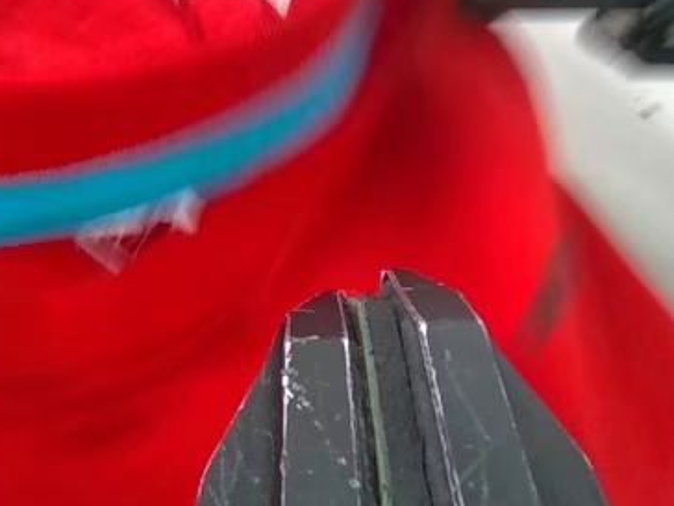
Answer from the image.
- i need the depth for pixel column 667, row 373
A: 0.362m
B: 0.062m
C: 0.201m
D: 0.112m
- C
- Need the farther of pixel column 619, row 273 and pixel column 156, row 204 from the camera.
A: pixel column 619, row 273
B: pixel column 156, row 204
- A
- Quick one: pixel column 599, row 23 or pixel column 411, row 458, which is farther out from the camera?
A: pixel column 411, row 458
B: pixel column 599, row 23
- B
